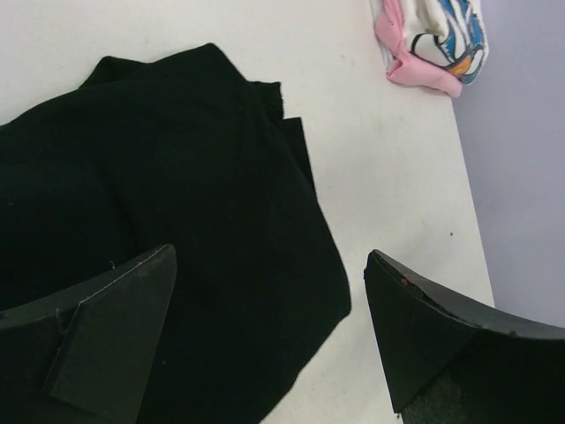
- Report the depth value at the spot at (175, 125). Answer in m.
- 0.204m
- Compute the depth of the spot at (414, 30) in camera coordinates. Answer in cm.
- 39.2cm
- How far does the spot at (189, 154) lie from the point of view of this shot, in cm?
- 20.8cm
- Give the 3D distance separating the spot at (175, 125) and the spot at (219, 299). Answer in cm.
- 10.7cm
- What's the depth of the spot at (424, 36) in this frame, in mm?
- 386mm
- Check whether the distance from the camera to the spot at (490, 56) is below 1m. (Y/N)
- Y
